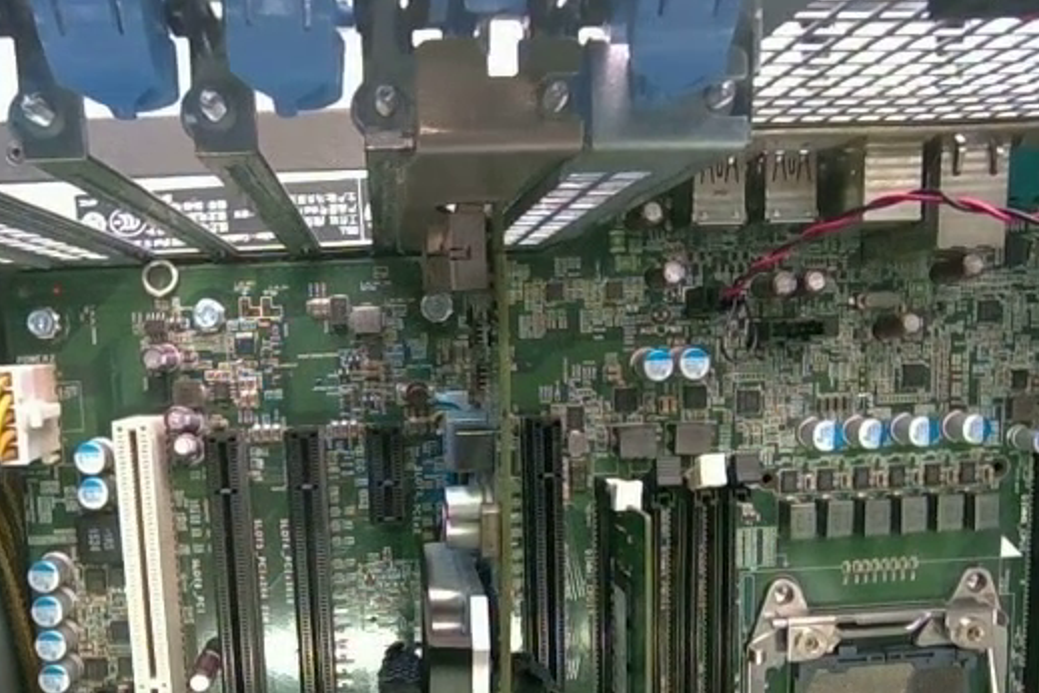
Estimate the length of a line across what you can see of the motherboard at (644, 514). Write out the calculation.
Real size ≈ 27.4 cm
Opposite edges: (27, 468), (1031, 544)
Size in pixels = √((1031 - 27)² + (544 - 468)²) = 1007 px
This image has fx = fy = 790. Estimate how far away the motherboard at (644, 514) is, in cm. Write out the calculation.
Depth = focal length · real size / size in pixels = 790 · 27.4 / 1007 = 21.5 cm
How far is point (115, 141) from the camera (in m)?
0.095
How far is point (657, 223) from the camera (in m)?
0.201
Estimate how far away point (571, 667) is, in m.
0.213
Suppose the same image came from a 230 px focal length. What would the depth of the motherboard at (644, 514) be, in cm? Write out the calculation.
Depth = focal length · real size / size in pixels = 230 · 27.4 / 1007 = 6.3 cm
